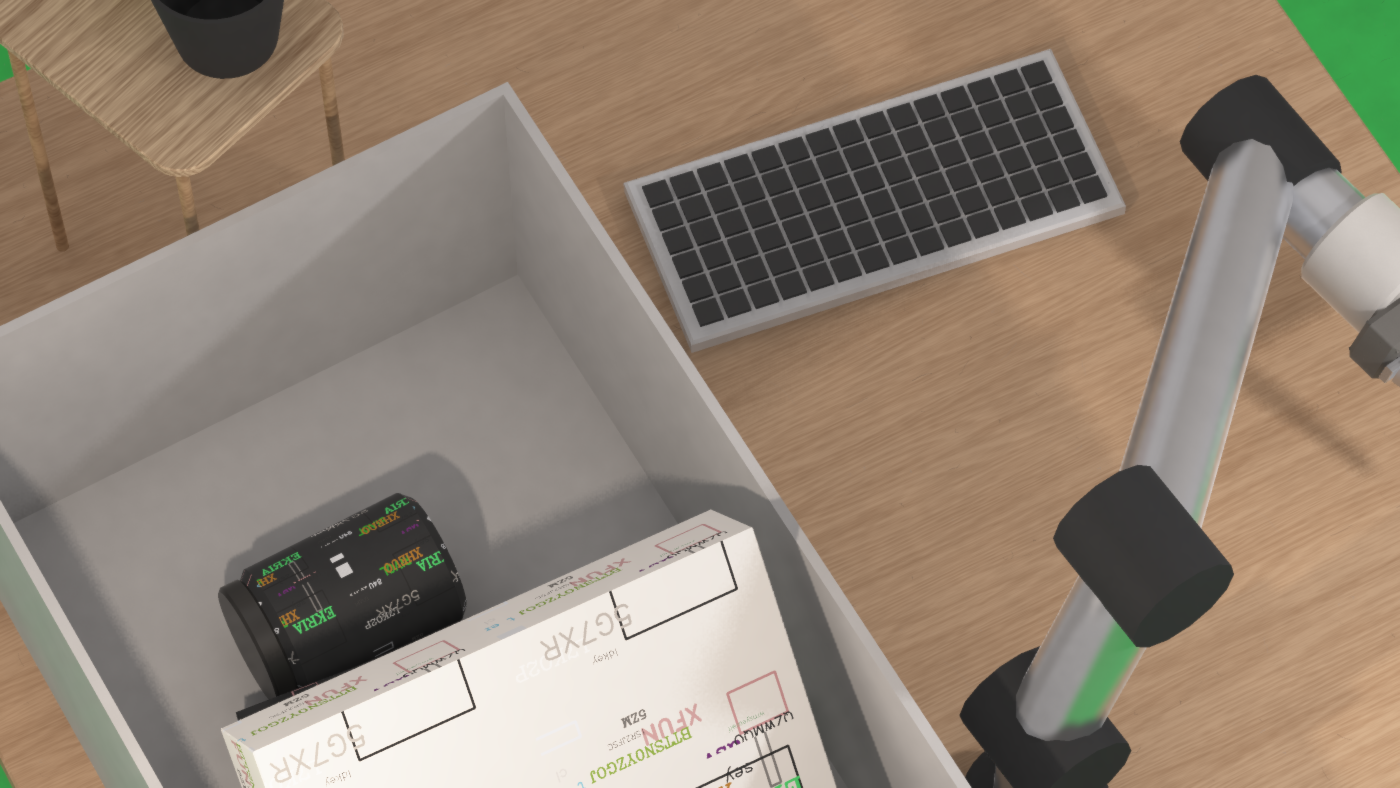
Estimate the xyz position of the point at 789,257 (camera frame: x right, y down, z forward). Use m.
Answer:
(0.058, -0.088, 3.054)

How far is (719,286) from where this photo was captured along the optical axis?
304.4 cm

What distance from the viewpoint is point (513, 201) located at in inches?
117.36

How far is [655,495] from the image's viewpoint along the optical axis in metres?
2.986

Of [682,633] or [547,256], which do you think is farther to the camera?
[547,256]

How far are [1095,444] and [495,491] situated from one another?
0.382 meters

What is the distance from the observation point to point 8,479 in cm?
293.3

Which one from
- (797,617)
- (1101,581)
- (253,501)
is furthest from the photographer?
(253,501)

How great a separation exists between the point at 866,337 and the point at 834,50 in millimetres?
221

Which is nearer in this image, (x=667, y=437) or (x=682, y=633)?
(x=682, y=633)

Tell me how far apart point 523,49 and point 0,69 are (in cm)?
100.7

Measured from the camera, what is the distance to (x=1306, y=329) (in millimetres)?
3045

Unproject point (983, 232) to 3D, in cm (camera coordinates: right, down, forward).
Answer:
(18.4, -10.5, 306.2)

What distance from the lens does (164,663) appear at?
2.932 m

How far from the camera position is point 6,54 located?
4.043m

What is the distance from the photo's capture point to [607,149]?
10.217 feet

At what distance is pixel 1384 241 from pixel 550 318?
537 mm
